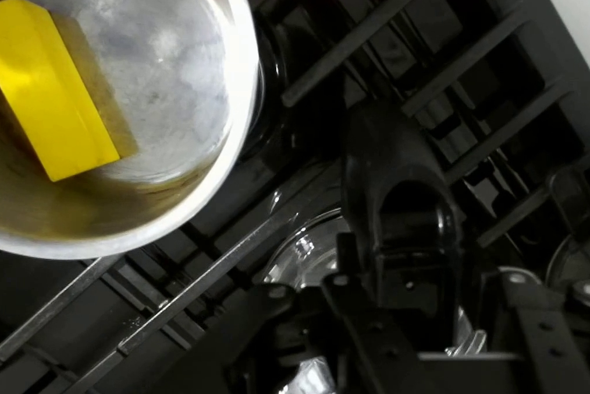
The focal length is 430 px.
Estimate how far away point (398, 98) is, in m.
0.287
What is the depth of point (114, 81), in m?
0.234
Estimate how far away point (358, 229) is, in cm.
18.1
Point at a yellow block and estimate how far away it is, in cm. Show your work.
Position in the image: (37, 85)
Edges: (8, 105), (76, 67)
Size in pixels = sqrt((76 - 8)**2 + (105 - 67)**2) = 78 px
Actual size ~ 3.7 cm
Depth = focal length * actual size / size in pixels = 430 * 3.7 / 78 = 20.4 cm
